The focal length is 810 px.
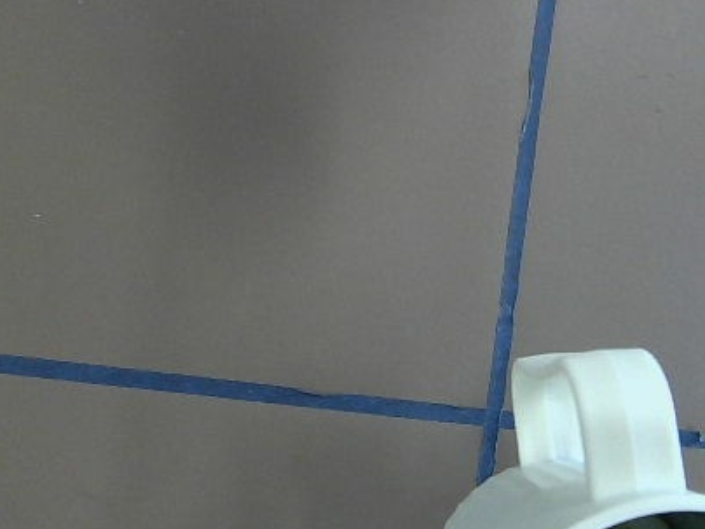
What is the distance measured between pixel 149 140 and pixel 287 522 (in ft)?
0.707

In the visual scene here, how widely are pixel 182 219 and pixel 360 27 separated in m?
0.140

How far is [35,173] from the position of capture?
1.397 ft

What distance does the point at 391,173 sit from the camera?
0.441 meters

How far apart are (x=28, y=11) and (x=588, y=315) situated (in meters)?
0.338

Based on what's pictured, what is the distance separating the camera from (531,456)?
0.213 m

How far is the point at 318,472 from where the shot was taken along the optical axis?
0.440 m

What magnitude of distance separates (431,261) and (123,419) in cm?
18.3

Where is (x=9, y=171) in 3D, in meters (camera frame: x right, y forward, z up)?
(-0.174, 0.425, 0.047)

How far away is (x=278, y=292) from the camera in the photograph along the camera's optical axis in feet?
1.434

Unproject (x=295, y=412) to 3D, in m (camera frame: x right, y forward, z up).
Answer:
(-0.030, 0.439, -0.080)

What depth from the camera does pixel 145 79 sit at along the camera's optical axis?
43.0 centimetres

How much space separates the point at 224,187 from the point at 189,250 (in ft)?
0.124

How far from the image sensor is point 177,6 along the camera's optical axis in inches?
16.94

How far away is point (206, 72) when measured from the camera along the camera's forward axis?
43.2 centimetres

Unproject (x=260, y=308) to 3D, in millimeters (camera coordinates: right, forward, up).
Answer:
(-49, 436, -23)

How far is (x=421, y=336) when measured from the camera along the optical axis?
44.4cm
